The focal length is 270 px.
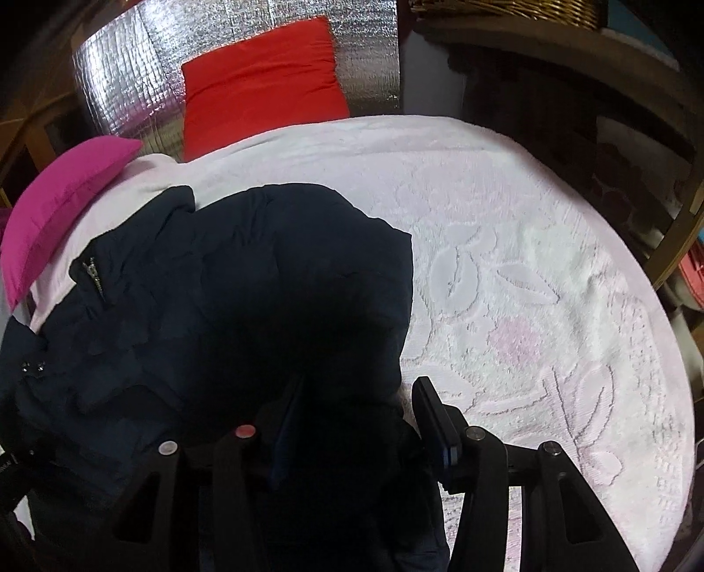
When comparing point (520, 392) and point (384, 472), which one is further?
point (520, 392)

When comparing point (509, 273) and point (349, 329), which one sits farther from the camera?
point (509, 273)

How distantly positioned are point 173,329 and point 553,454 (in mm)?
192

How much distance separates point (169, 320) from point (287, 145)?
0.33 meters

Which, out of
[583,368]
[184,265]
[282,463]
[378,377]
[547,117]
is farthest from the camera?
[547,117]

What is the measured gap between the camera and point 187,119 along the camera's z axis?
0.42 meters

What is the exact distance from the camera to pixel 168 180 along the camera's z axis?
0.36m

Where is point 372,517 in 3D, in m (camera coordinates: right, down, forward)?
(0.006, 0.076, 0.076)

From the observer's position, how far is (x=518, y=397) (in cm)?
12.7

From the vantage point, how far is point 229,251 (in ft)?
0.54

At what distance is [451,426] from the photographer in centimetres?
7.8

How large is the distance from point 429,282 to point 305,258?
85mm

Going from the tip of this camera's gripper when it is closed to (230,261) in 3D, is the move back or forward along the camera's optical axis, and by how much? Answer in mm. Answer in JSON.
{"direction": "forward", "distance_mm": 30}

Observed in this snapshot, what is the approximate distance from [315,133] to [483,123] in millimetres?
576

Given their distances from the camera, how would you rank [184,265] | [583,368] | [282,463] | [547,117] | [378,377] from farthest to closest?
[547,117] > [184,265] > [583,368] > [378,377] > [282,463]

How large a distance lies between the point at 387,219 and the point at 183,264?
16.7cm

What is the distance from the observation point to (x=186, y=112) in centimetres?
42.4

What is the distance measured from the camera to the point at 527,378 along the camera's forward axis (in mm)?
133

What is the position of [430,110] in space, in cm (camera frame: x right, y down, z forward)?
(22.4, -59.3, 63.0)

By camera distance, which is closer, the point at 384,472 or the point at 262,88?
the point at 384,472

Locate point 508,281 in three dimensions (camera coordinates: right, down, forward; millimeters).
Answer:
(110, -19, 174)

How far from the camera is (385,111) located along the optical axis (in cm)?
63.4

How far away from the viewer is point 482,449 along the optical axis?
0.212 ft

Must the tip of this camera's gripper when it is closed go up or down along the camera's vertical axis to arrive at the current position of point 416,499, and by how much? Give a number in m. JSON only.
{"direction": "down", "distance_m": 0.035}

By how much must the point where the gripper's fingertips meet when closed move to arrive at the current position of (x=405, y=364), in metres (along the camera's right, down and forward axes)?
(0.026, -0.005, 0.019)

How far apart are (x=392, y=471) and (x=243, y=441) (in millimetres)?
54

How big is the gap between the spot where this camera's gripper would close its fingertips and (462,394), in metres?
0.06
